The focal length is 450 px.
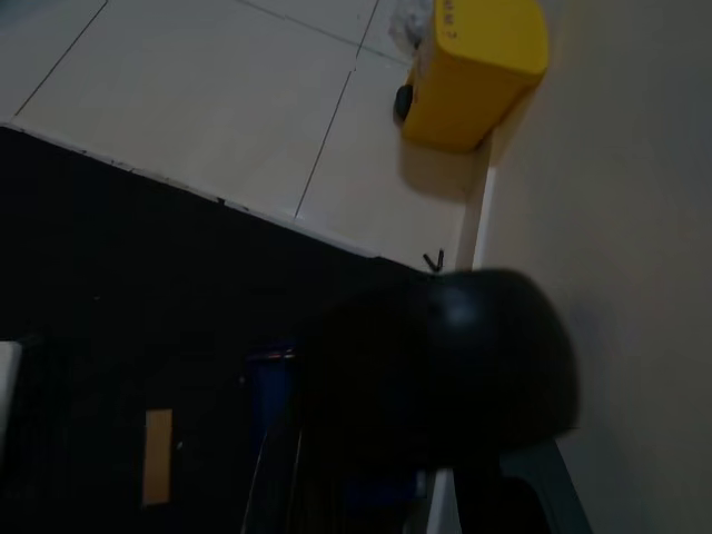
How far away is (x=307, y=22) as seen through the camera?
1.043 m

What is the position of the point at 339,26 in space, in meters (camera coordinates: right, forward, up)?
(-0.041, 1.063, 0.560)

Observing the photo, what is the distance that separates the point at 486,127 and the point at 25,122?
0.864 m

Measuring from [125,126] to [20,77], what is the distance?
209mm

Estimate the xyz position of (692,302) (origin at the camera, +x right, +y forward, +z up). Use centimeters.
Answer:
(25.7, 34.6, -3.0)

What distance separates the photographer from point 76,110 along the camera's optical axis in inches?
33.01

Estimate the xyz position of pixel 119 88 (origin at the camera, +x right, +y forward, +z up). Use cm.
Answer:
(-46.2, 87.4, 34.0)

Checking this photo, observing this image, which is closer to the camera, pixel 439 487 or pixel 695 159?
pixel 695 159

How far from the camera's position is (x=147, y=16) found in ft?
3.107

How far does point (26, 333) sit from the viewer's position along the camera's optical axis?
2.206ft

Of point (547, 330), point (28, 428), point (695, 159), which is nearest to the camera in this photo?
point (547, 330)

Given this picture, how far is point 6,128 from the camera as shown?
0.796m

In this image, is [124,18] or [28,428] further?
[124,18]

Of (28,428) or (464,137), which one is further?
(464,137)

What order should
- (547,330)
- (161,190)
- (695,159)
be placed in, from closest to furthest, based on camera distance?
(547,330), (695,159), (161,190)

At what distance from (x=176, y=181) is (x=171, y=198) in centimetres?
3.7

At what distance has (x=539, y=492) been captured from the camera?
66mm

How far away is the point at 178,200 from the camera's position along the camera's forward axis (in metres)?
0.812

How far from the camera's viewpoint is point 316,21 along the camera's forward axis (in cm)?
105.0

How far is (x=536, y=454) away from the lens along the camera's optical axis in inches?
2.70

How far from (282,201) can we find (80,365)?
1.398ft

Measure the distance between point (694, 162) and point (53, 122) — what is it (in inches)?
37.93

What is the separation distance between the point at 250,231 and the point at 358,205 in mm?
219
